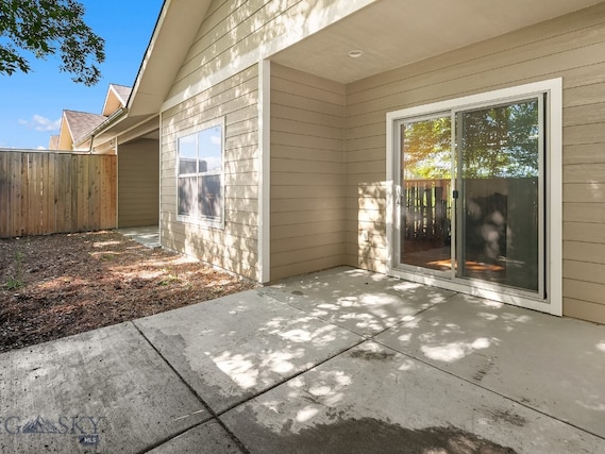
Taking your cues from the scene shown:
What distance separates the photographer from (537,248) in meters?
3.34

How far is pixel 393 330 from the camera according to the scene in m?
2.93

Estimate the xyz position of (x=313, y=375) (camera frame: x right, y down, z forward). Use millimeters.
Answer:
(73, 983, 2233)

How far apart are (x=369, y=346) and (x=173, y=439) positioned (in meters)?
1.51

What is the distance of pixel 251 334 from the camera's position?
2923 mm

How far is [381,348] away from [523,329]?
1.36 metres

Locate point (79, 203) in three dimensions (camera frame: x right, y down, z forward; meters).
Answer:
(-6.11, -0.64, 9.49)

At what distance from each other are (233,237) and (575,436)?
4187mm

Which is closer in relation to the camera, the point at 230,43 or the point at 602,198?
the point at 602,198

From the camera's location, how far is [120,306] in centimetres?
368

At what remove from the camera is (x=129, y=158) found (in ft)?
34.1

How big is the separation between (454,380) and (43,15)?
18.9ft

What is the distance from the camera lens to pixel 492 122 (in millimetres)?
3611

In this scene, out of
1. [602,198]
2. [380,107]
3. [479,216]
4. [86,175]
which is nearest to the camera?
[602,198]

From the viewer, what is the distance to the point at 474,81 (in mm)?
3739

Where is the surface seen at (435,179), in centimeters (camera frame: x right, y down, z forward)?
(168, -60, 421)

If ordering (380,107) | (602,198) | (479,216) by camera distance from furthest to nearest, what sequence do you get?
(380,107), (479,216), (602,198)

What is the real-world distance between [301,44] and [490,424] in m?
3.89

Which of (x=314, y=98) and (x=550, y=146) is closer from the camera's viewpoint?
(x=550, y=146)

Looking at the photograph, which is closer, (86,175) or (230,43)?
(230,43)

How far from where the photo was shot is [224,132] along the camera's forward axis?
5105 mm

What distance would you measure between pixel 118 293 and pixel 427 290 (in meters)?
3.72

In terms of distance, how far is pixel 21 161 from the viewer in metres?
8.48
